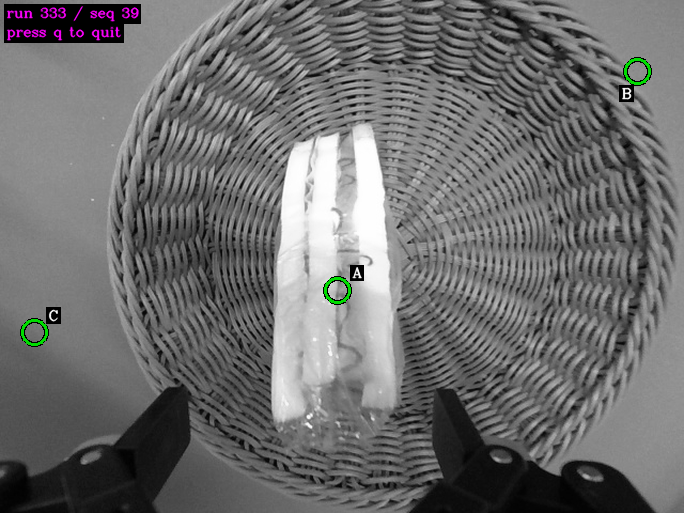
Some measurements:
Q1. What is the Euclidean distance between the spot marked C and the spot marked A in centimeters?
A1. Around 25.1 cm.

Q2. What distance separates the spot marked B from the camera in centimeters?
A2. Around 24.4 cm.

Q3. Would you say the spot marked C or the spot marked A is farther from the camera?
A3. The spot marked C.

